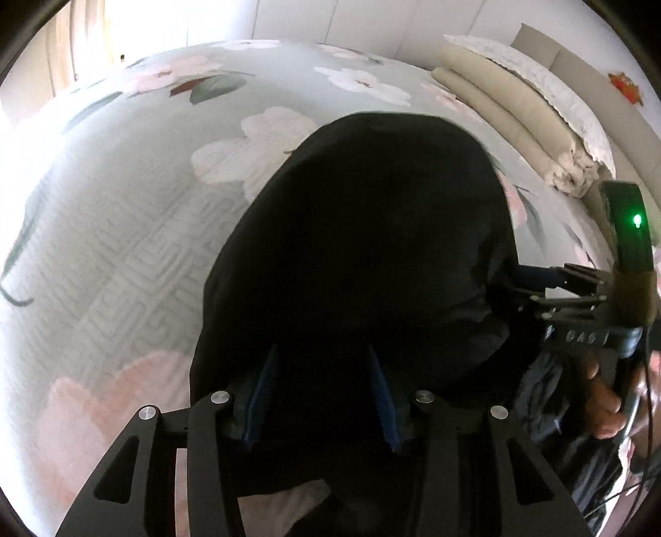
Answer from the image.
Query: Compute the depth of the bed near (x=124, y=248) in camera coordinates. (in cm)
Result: 13.0 centimetres
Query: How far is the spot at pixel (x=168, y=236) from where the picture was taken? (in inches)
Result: 5.6 inches
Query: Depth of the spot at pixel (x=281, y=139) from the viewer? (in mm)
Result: 217 millimetres
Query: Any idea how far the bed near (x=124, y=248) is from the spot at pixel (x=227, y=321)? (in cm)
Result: 11.0 centimetres
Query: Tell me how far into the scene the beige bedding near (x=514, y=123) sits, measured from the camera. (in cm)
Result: 47.7 centimetres
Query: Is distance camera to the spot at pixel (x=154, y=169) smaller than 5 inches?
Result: no
